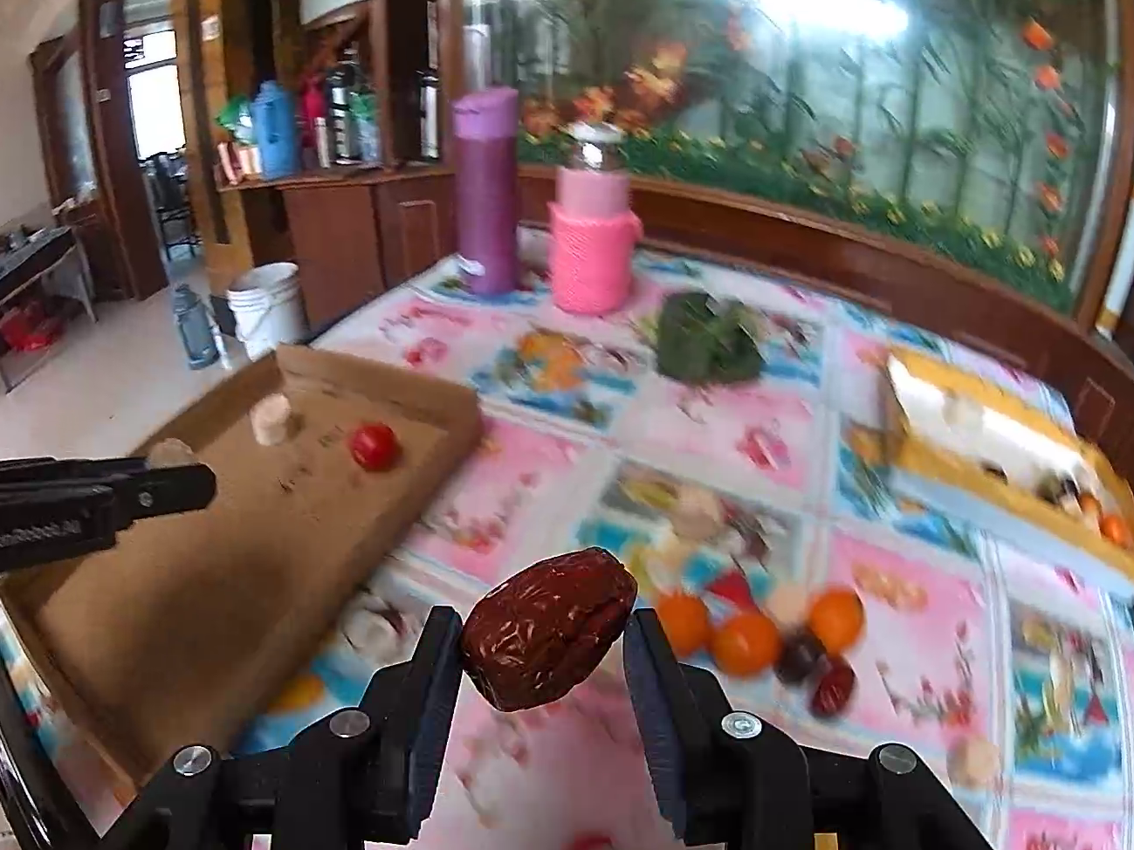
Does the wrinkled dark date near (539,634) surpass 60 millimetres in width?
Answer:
no
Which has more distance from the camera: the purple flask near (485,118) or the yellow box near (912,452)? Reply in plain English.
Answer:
The purple flask sits farther back.
